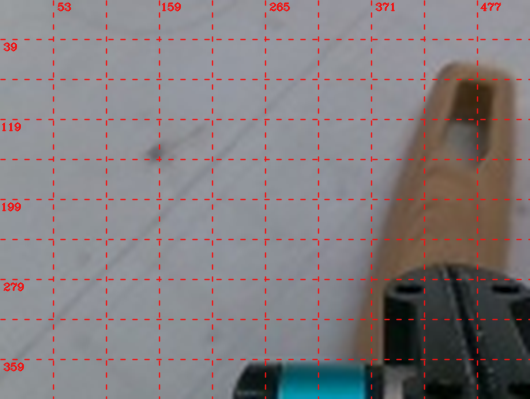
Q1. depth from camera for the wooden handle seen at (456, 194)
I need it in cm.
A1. 14.5

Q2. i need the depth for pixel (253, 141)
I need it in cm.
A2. 17.2

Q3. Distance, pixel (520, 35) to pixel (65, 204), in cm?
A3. 10.4

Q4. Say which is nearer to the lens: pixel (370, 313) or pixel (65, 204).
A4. pixel (370, 313)

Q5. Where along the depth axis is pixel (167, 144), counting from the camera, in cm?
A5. 17.5

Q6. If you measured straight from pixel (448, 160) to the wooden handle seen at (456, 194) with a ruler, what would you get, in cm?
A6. 1.1

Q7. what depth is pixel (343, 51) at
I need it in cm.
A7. 18.4

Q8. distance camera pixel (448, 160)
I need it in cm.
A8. 15.4

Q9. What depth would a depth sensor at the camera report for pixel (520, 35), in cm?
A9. 18.1

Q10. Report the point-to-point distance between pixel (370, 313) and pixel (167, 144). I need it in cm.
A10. 6.2

